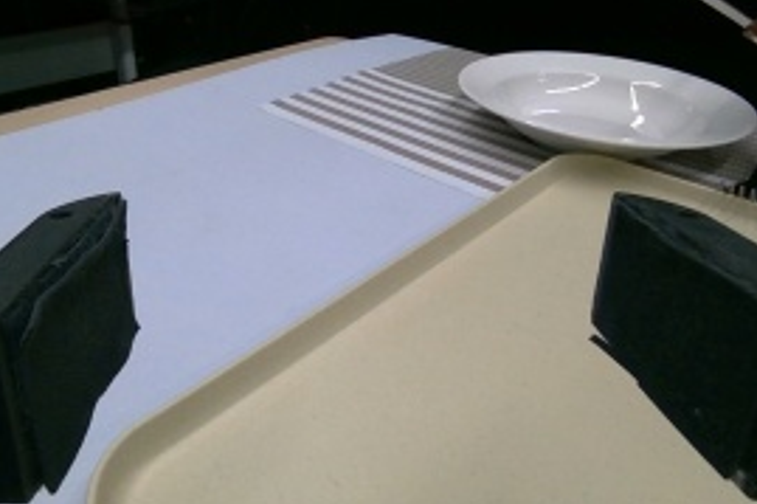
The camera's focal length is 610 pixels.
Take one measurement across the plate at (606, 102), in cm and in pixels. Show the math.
True size ≈ 20.5 cm
Edge pixels: (461, 86), (756, 124)
Size in the image = √((756 - 461)² + (124 - 86)²) = 297 px
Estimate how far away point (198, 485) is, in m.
0.204
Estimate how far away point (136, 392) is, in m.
0.243
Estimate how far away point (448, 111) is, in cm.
51.9
